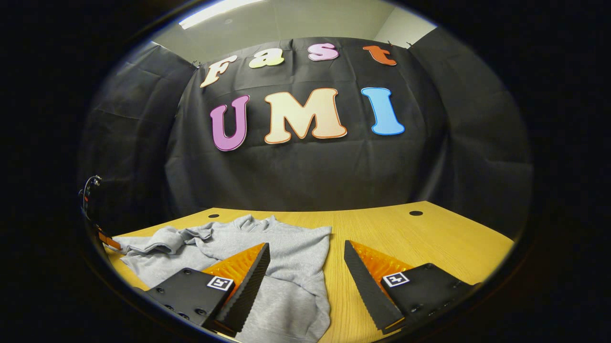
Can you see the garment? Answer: Yes
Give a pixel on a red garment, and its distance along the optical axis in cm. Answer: No red garment in this image
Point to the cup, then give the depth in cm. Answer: Not in frame
